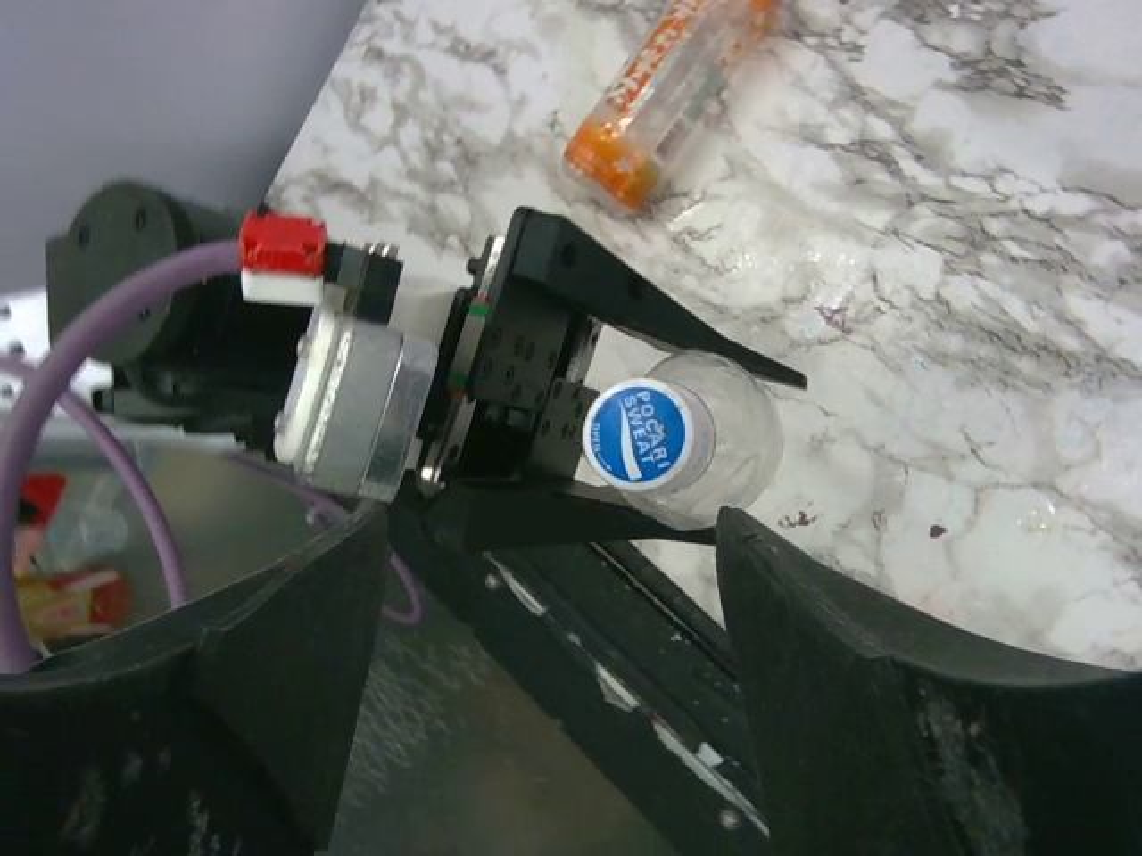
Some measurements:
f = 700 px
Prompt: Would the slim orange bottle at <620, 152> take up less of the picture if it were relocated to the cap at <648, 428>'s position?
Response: No.

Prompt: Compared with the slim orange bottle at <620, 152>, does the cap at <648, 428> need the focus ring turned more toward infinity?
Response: No.

